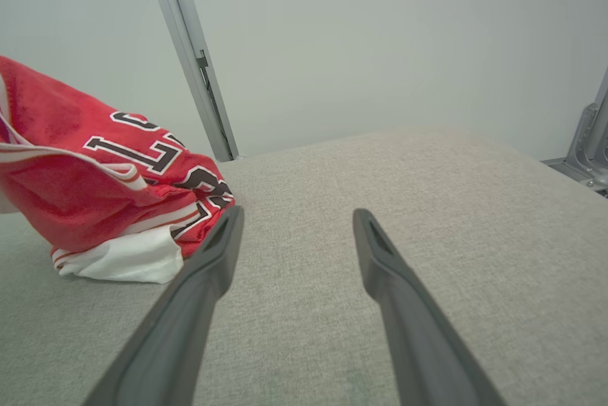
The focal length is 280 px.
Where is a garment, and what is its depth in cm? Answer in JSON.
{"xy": [123, 198], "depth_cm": 20.3}
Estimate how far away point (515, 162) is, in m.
0.30
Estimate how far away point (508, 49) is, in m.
0.63
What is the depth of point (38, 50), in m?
0.56
